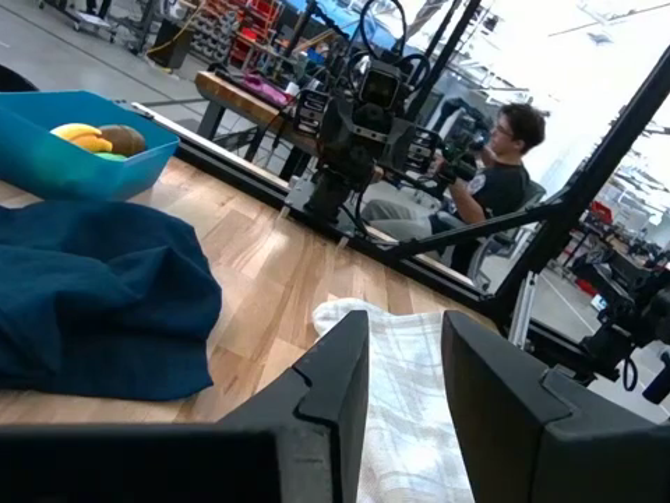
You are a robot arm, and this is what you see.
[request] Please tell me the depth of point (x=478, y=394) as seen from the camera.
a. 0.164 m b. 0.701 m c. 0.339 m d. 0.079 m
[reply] d
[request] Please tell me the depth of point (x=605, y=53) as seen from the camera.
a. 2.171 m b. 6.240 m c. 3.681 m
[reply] c
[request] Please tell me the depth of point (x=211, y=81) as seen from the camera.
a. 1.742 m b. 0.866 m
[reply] a
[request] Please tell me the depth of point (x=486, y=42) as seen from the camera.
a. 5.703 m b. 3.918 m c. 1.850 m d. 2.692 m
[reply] b
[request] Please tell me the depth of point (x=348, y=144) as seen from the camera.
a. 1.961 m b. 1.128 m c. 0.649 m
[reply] c
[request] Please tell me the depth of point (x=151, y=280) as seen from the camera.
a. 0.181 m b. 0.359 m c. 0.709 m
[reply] b
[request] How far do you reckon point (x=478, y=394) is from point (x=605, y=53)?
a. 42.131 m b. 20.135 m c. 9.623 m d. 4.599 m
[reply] d
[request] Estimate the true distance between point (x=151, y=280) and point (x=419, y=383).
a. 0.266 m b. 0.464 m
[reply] a
